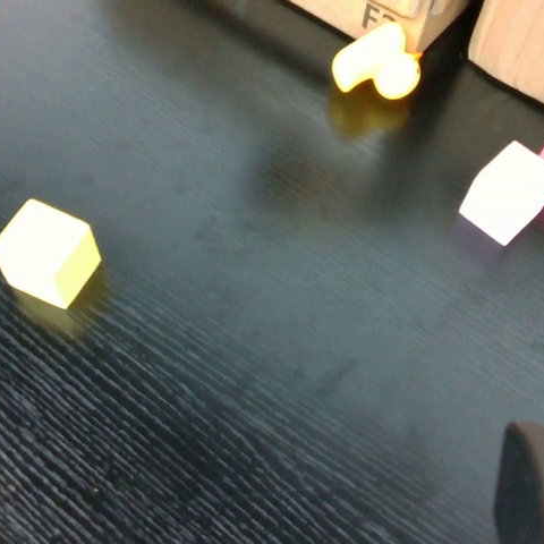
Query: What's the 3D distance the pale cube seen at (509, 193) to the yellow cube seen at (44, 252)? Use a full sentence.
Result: Going straight from the pale cube seen at (509, 193) to the yellow cube seen at (44, 252) covers 25 cm.
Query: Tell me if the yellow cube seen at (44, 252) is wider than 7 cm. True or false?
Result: False
